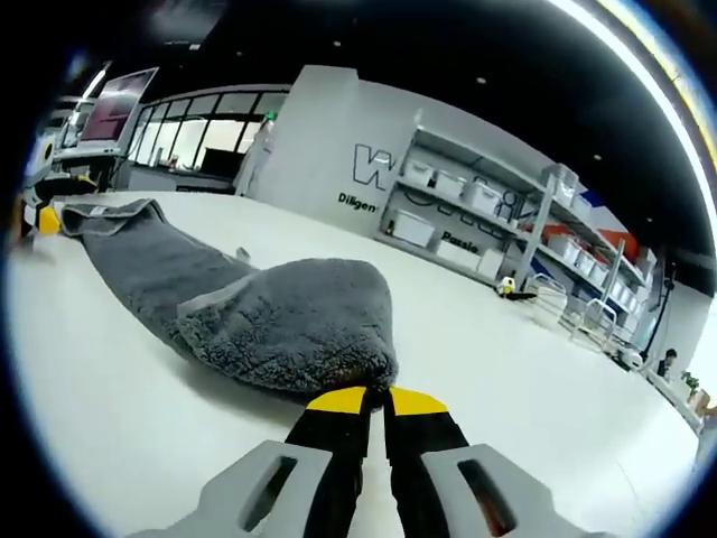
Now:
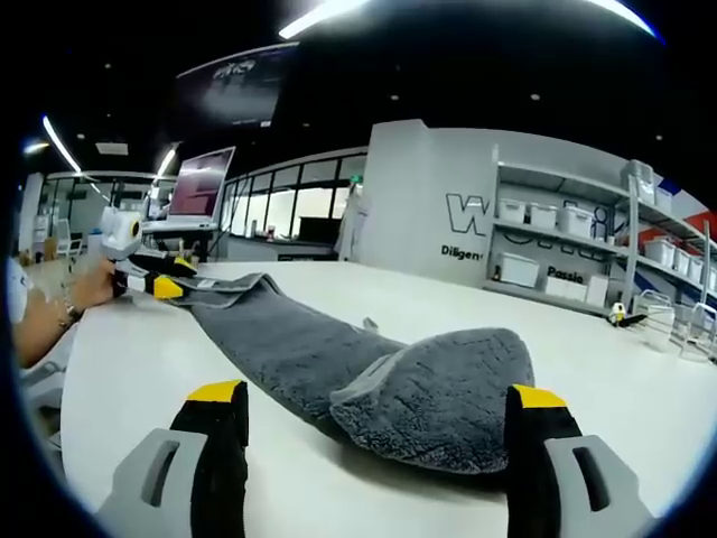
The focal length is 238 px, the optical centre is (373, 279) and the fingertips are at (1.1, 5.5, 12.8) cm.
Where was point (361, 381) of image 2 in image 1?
[208, 296]
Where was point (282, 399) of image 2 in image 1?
[146, 320]
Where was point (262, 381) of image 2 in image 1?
[131, 303]
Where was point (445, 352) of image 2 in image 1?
[298, 273]
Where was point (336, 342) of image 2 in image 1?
[203, 267]
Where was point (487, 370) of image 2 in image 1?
[339, 293]
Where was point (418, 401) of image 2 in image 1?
[258, 313]
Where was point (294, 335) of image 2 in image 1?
[167, 260]
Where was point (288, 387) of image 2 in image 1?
[151, 307]
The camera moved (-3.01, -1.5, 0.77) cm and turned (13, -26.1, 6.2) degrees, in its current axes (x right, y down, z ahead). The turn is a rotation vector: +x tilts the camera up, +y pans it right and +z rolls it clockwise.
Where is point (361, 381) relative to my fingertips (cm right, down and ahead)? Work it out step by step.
In image 1: (208, 296)
Lens distortion: too large to triangulate
Depth ≈ 15.8 cm
Right of the camera ≈ -0.9 cm
Down from the camera ≈ 7.2 cm
Offset = (right, down, depth) − fingertips = (-0.9, 7.2, 15.8) − (1.1, 5.5, 12.8) = (-2.0, 1.7, 3.0) cm
Between the fingers? no
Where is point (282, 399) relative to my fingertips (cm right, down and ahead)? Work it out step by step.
In image 1: (146, 320)
Lens distortion: too large to triangulate
Depth ≈ 15.5 cm
Right of the camera ≈ -6.9 cm
Down from the camera ≈ 9.2 cm
Offset = (right, down, depth) − fingertips = (-6.9, 9.2, 15.5) − (1.1, 5.5, 12.8) = (-8.0, 3.7, 2.7) cm
Between the fingers? no
